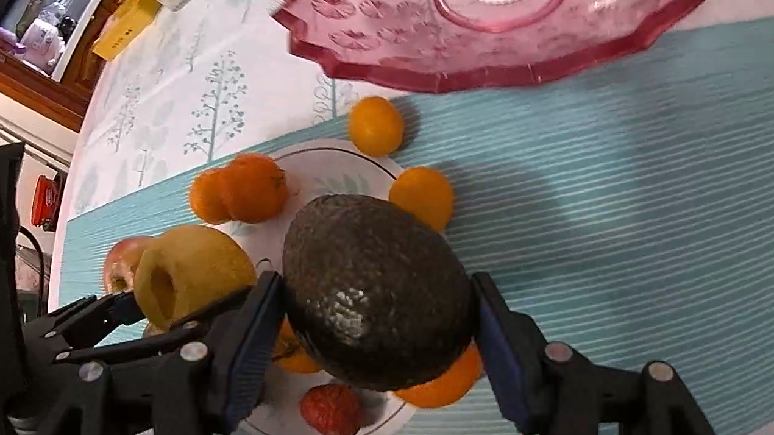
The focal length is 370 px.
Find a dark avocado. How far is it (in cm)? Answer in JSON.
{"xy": [376, 298], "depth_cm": 8.8}
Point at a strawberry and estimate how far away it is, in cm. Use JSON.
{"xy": [331, 410], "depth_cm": 15.6}
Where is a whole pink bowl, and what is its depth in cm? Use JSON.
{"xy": [642, 28], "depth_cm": 10.4}
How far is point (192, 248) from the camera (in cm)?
16.5
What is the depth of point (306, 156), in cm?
25.0
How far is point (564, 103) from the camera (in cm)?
18.1
